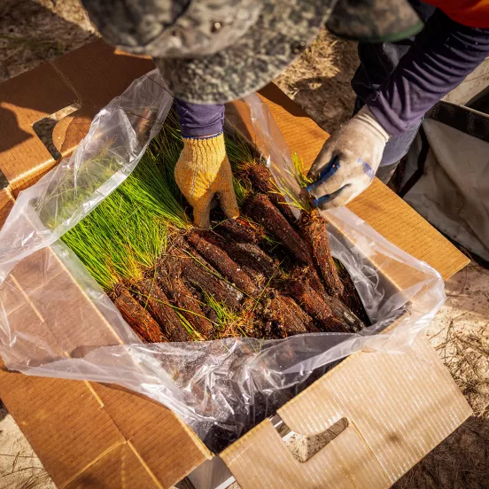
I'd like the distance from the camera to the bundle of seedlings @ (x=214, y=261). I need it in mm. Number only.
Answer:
822
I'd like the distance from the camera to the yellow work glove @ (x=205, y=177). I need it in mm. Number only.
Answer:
792
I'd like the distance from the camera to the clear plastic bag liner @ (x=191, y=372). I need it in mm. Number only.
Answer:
729
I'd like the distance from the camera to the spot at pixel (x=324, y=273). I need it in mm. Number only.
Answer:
782
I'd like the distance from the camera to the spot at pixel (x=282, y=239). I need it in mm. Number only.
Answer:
816
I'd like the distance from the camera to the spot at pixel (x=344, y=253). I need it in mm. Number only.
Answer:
791
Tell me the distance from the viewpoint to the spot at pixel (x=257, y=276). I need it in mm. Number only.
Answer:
808
